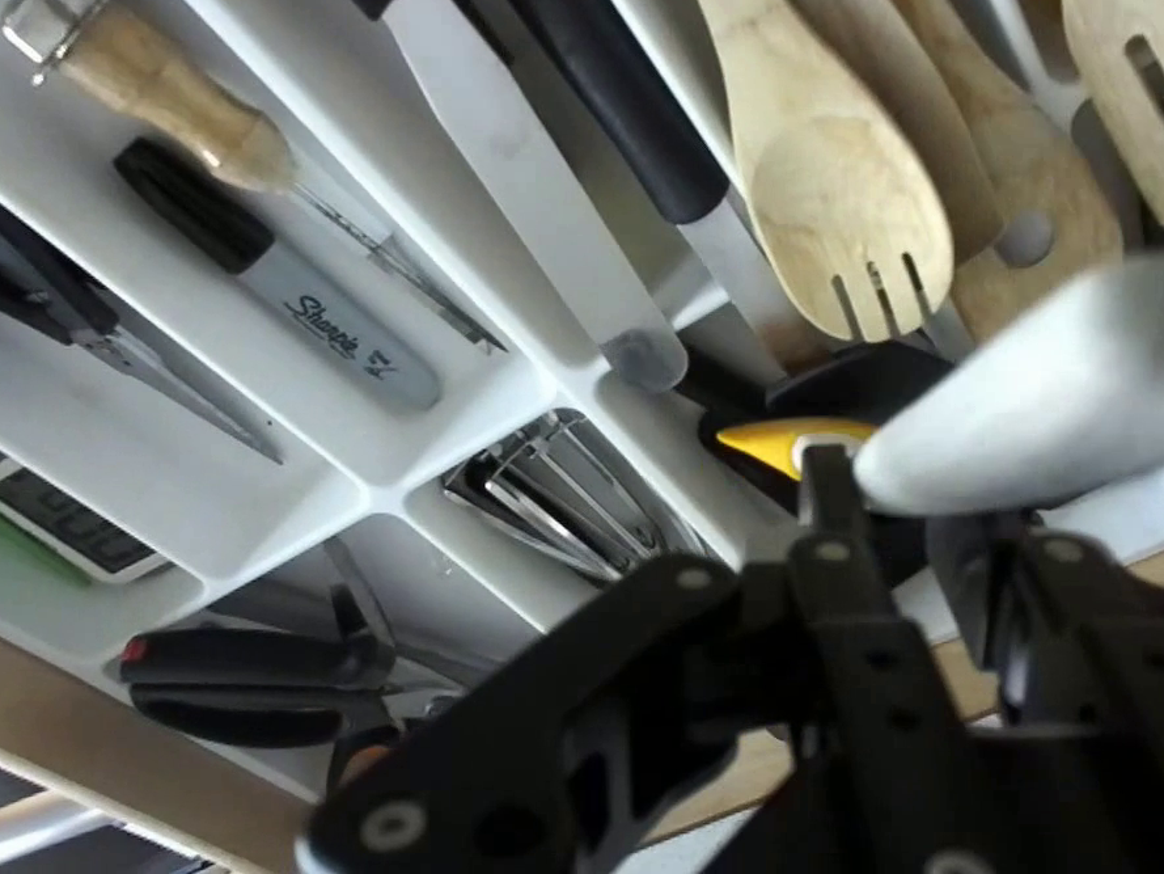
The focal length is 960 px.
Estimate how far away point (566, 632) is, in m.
0.108
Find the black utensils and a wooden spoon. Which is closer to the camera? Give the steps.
Black utensils: pixel (867, 380), depth: about 36.6 cm
Wooden spoon: pixel (841, 180), depth: about 29.9 cm
Compare the depths: 29.9 < 36.6
Closer: wooden spoon
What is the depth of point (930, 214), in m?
0.293
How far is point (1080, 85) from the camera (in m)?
0.294
